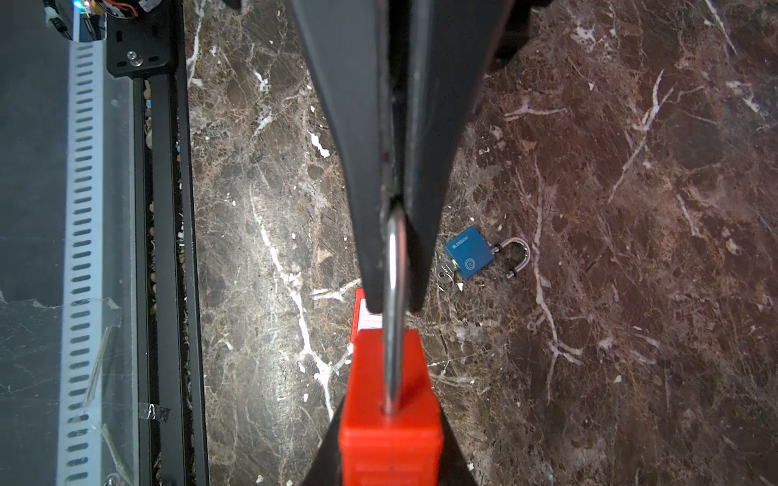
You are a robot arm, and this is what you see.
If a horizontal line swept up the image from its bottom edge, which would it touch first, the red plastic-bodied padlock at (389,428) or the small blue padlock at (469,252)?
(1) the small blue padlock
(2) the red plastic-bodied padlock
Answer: 2
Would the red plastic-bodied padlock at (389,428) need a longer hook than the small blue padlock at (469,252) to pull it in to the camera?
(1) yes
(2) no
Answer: 2
